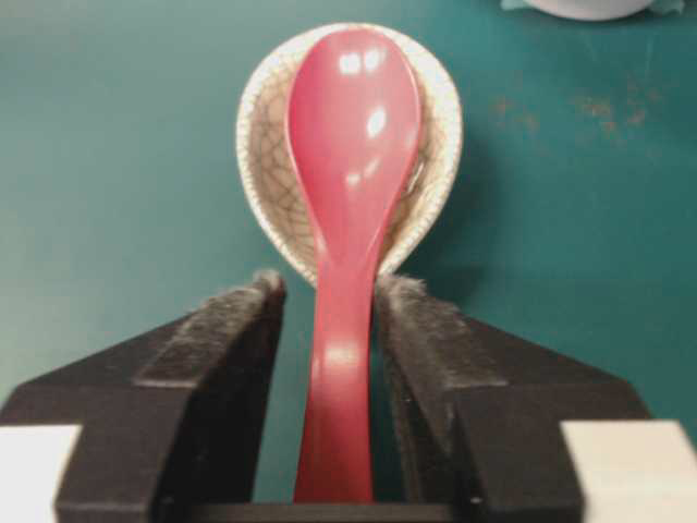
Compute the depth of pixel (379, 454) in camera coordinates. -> about 183 millimeters
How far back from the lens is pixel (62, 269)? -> about 213 millimeters
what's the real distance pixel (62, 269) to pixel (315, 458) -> about 103 millimeters
